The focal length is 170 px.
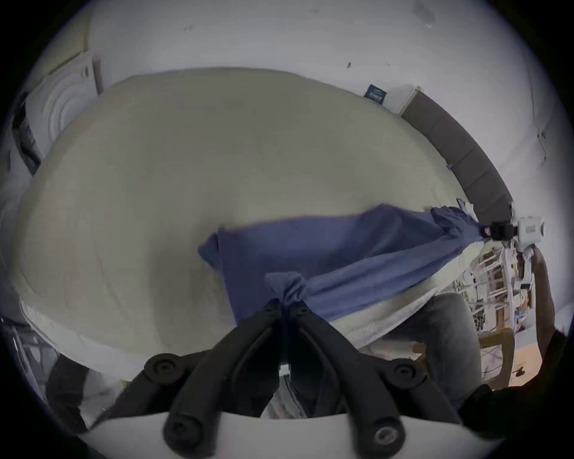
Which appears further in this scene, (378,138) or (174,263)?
(378,138)

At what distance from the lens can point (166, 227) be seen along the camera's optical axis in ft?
0.613

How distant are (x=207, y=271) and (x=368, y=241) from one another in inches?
9.45

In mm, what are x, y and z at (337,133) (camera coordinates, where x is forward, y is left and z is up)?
(407, -140, 269)

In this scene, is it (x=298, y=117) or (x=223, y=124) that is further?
(x=298, y=117)

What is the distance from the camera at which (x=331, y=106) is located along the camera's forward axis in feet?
1.708

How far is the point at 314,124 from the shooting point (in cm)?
39.3

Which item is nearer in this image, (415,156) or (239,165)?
(239,165)

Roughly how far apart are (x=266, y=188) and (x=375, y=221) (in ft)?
0.657

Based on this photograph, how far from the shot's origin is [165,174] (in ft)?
0.708

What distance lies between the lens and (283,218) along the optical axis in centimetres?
23.6

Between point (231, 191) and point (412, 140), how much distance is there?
94.9cm

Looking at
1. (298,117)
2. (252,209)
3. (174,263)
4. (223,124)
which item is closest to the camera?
(174,263)

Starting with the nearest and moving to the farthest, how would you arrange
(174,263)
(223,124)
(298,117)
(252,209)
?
(174,263)
(252,209)
(223,124)
(298,117)

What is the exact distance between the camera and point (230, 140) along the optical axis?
11.11 inches

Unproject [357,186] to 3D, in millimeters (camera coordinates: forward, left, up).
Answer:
(315, -141, 87)

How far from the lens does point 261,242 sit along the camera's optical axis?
21.0 cm

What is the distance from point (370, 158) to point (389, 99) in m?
1.131

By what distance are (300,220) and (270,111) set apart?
33.8 centimetres

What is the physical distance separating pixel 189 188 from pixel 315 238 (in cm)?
19.7

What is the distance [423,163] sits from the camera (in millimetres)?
551

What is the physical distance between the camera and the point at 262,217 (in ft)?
0.747

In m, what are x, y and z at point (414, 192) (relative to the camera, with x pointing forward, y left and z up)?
(0.399, -0.374, 0.111)
